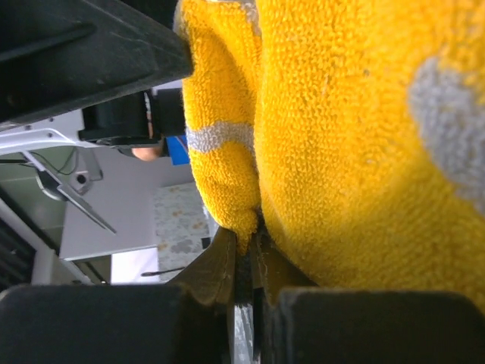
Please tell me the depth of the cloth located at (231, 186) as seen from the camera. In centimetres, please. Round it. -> It's roughly 12 centimetres from the lens.
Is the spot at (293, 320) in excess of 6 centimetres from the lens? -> No
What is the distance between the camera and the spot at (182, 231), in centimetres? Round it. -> Close to 234 centimetres.
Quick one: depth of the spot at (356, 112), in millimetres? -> Approximately 82 millimetres.
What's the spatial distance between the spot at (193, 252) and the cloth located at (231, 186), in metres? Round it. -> I'd say 2.21 metres.
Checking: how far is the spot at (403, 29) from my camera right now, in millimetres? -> 66 millimetres from the camera.
